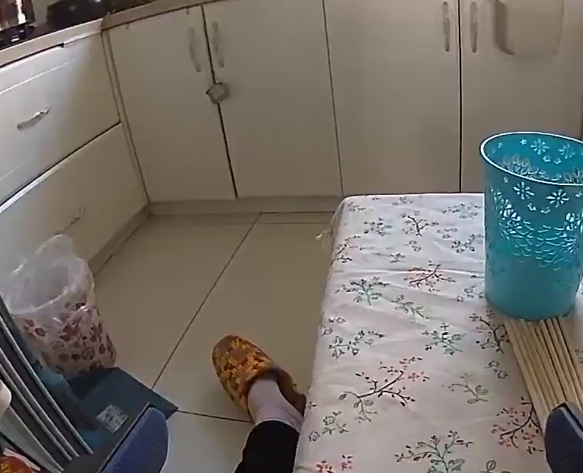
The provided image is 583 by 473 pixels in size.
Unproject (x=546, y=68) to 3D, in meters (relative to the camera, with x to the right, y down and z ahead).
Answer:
(0.680, -0.480, 1.090)

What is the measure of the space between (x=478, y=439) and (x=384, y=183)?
1172 mm

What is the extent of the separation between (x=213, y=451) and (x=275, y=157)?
934mm

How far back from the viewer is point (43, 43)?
112.3 centimetres

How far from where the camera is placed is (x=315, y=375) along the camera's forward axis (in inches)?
15.61

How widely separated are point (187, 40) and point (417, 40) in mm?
683

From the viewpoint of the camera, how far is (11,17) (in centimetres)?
121.3

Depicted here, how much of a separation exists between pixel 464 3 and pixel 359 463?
1171 millimetres

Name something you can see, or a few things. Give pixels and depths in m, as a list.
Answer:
- floral cloth (418,390): 0.364 m
- lined bin (60,306): 0.912 m
- teal cut-out plastic cup (544,230): 0.353 m

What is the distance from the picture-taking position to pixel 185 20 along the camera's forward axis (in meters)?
1.305

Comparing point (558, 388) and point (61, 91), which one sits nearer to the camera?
point (558, 388)

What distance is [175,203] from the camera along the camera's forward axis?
5.506ft

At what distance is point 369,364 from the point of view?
1.307ft

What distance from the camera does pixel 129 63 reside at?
1419 mm

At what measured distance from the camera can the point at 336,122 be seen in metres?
1.361

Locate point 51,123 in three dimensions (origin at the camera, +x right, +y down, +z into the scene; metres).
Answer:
(-0.704, -0.336, 1.213)

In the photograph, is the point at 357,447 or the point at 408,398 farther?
the point at 408,398

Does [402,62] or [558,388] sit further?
[402,62]
